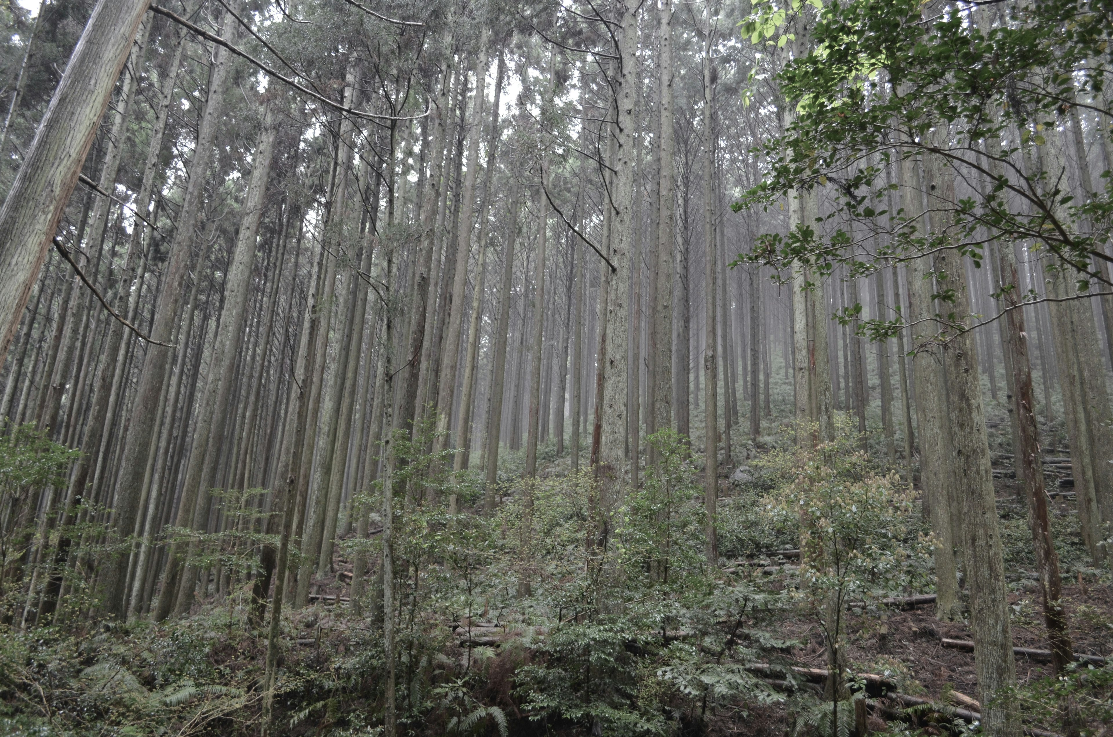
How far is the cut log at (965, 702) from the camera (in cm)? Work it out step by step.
Edge pixels: (946, 694), (980, 708)
Physical size ≈ 40.0 cm
Apparent size = √((980 - 946)² + (708 - 694)²) = 37 px
Focal length ≈ 530 px
Depth = focal length × physical size / apparent size = 530 × 40.0 / 37 = 573.0 cm
